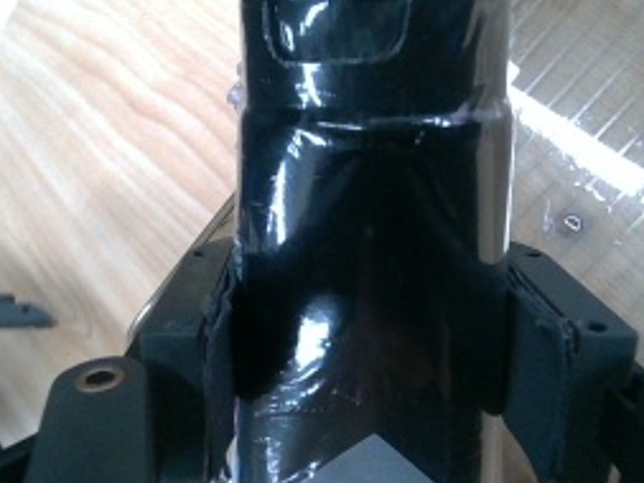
**Question:** does the camera sit more than 0.04 metres from pixel (426, 357)
Write 1 for yes and 0 for no.
**Answer:** 1

**Question:** Check whether the camera can see a glossy black plastic-wrapped cylindrical bottle. Write 1 for yes and 0 for no.
**Answer:** 1

